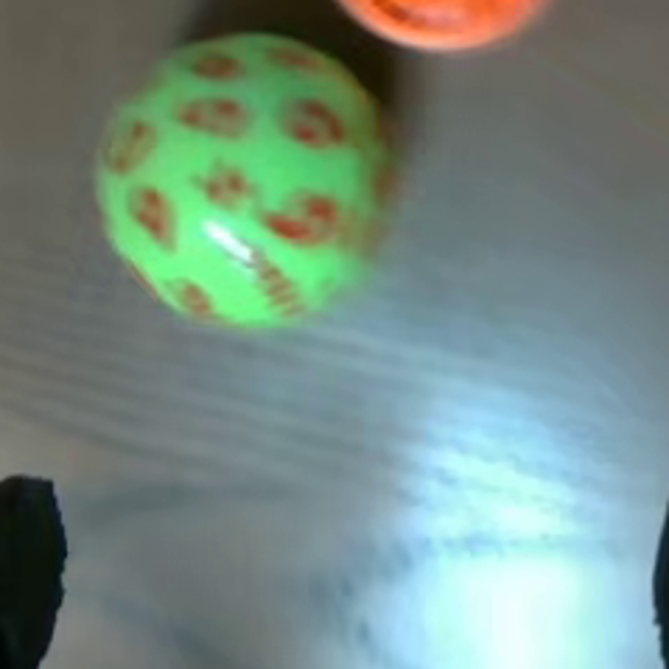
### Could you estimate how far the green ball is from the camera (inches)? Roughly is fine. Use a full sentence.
The green ball sits 7 inches from the camera.

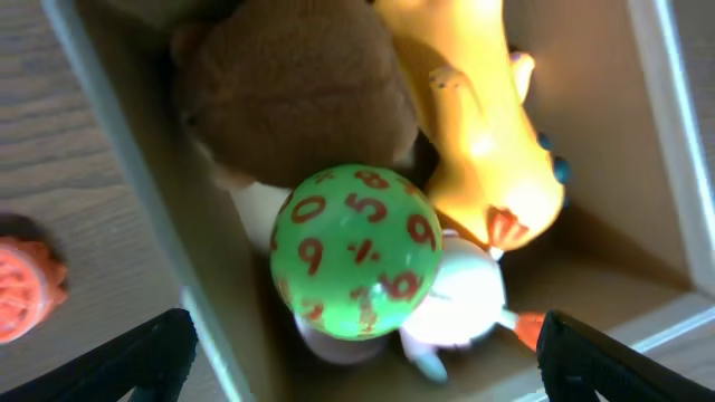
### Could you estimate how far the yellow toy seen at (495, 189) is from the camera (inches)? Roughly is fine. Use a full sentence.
The yellow toy seen at (495, 189) sits 6 inches from the camera.

